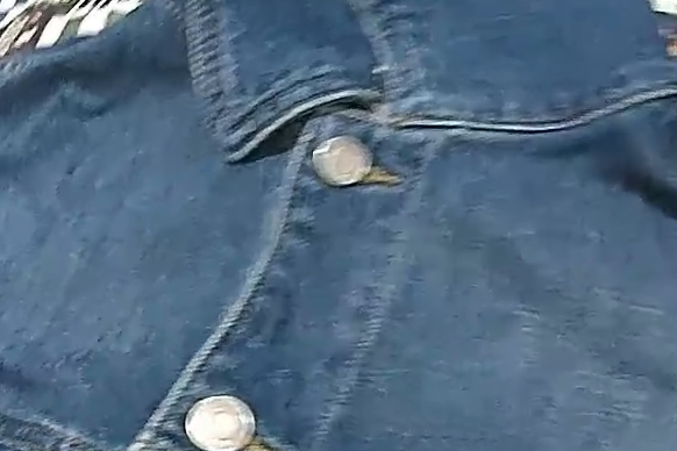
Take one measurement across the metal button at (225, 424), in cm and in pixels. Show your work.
True size ≈ 1.9 cm
Opposite edges: (184, 424), (255, 424)
Apparent size = 255 - 184 = 71 px
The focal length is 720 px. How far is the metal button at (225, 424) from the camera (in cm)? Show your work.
Depth = focal length · true size / apparent size = 720 · 1.9 / 71 = 19.3 cm
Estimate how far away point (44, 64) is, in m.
0.270
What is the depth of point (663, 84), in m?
0.193
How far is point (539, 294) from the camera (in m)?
0.202
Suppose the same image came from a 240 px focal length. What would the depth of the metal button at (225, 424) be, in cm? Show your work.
Depth = focal length · true size / apparent size = 240 · 1.9 / 71 = 6.4 cm
